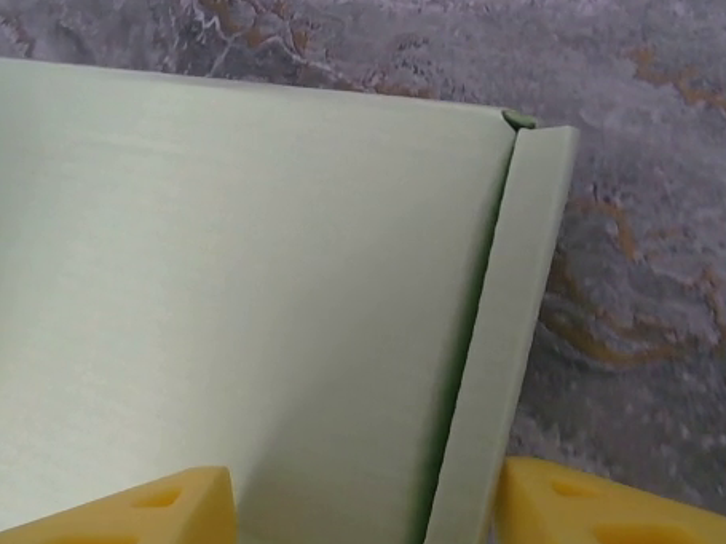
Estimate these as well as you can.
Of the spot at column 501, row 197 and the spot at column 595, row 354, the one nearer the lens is the spot at column 501, row 197.
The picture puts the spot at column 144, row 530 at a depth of 0.072 metres.
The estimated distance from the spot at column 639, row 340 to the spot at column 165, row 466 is 0.090 metres.
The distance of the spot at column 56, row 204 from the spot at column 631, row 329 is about 0.116 metres.
